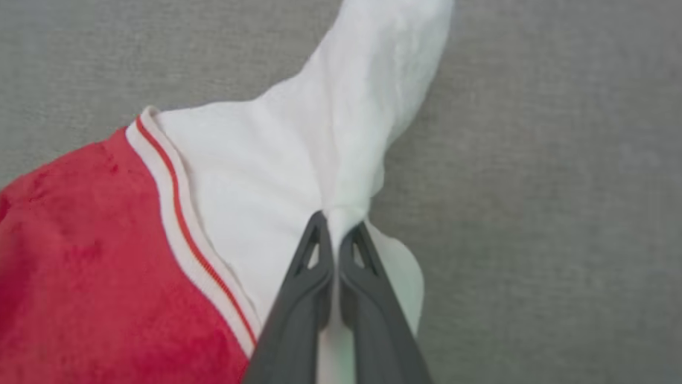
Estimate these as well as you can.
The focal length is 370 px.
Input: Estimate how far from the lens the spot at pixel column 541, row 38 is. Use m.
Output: 0.175 meters.
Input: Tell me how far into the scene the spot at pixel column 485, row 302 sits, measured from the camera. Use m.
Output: 0.143 meters.
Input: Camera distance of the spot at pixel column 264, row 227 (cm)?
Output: 15.6 centimeters.
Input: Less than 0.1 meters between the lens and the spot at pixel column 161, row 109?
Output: No.
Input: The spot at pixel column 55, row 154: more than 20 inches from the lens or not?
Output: No.
